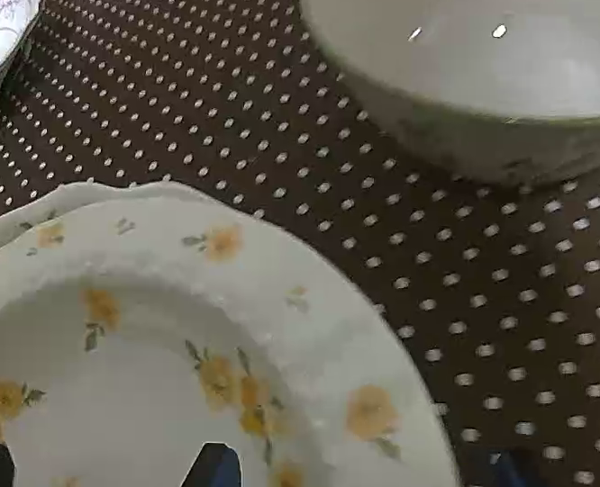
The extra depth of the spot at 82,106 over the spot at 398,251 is 8.4 cm.
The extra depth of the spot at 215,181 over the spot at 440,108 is 9.5 cm.
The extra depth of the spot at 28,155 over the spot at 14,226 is 7.5 cm.
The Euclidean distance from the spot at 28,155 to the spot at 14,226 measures 9.2 cm.
